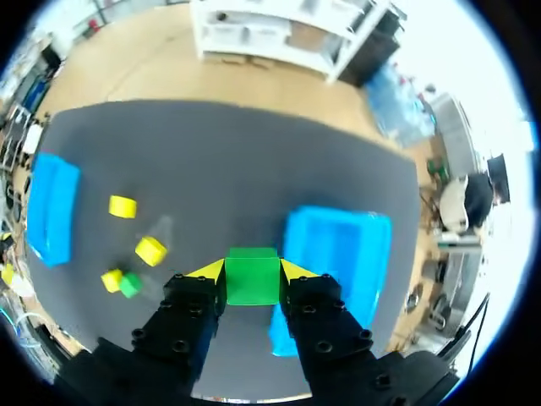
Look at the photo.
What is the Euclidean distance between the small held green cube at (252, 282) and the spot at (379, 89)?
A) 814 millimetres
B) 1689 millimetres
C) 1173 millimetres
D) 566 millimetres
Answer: B
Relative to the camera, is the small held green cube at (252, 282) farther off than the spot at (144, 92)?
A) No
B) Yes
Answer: A
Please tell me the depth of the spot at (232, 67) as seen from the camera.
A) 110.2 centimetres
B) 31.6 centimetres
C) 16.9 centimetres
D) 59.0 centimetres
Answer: A
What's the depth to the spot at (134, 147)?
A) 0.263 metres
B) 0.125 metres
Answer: A
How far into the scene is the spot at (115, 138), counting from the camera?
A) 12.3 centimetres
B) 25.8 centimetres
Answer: B
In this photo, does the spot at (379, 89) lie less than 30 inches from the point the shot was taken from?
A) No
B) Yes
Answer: A
